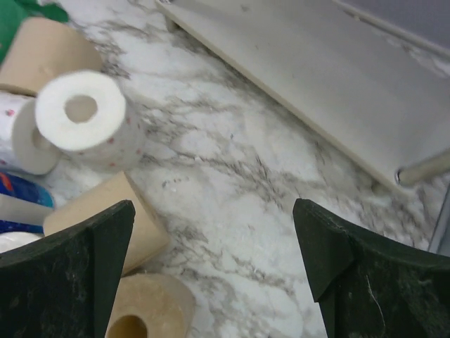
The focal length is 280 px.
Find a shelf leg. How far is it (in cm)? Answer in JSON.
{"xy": [422, 170], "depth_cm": 33.8}
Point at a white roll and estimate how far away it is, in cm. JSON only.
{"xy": [84, 120], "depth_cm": 34.9}
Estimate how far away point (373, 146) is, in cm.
38.4
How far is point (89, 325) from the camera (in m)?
0.10
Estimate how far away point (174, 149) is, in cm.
44.6
